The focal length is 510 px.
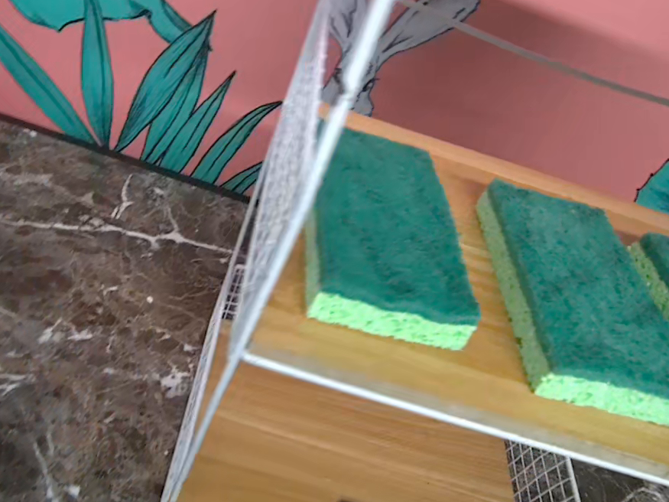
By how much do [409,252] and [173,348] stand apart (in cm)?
30.3

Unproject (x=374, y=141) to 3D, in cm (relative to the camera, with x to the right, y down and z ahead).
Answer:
(1.9, -5.6, 28.8)

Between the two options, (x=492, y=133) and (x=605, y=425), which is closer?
(x=605, y=425)

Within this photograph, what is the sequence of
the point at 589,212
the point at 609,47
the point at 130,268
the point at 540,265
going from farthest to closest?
the point at 609,47, the point at 130,268, the point at 589,212, the point at 540,265

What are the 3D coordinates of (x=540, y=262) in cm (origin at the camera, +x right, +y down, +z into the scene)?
(9.4, 0.4, 26.2)

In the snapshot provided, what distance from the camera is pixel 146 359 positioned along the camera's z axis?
0.445m

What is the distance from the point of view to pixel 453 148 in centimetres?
35.6

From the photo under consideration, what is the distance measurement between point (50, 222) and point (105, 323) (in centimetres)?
13.0

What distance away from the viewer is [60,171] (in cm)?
54.1

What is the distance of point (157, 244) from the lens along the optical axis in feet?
1.740

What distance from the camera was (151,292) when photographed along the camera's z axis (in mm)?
491

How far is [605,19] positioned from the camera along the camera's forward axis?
1.731 feet

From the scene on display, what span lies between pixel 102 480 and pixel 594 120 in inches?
22.76

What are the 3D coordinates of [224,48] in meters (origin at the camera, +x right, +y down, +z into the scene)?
(-0.122, -0.205, 0.541)

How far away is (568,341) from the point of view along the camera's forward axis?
0.763ft

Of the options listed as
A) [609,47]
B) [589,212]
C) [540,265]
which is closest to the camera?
[540,265]

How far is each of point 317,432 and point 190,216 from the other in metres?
0.266

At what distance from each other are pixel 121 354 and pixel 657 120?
585 millimetres

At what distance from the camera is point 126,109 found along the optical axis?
0.584m

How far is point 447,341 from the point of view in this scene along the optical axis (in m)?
0.230

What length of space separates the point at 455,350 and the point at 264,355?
8.5 centimetres

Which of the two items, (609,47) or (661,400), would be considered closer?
(661,400)

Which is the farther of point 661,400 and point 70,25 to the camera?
point 70,25
